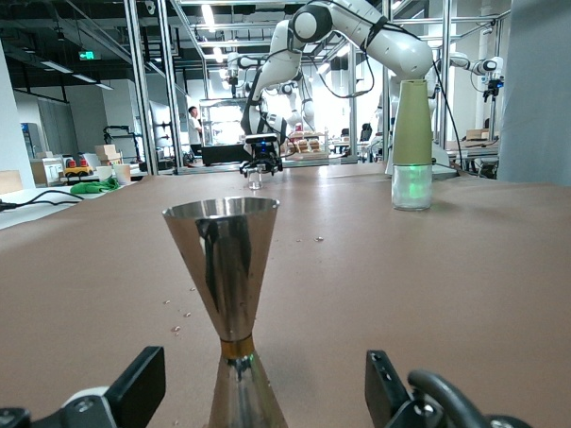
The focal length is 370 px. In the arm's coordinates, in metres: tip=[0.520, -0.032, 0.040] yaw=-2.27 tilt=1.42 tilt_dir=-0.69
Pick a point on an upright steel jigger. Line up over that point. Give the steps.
Upright steel jigger: at (230, 322)
Going straight down, the gripper lands at: (264, 369)
Error right in the picture ≈ -0.012 m
Error up in the picture ≈ -0.002 m
Picture right, in the arm's axes = (cos(yaw), sin(yaw)) = (cos(-2.27), sin(-2.27)) = (-0.644, -0.765)
Picture up, in the arm's axes = (-sin(yaw), cos(yaw)) = (0.765, -0.644)
Move = error right × picture right + error up × picture up = -0.012 × (-0.644, -0.765) + (-0.002) × (0.765, -0.644) = (0.006, 0.010) m
Goal = tip + move = (0.520, -0.032) + (0.006, 0.010) = (0.526, -0.022) m
Length of the move = √(0.006² + 0.010²) = 0.012 m
Lined up already (within 0.02 m)? 0.012 < 0.02, so yes
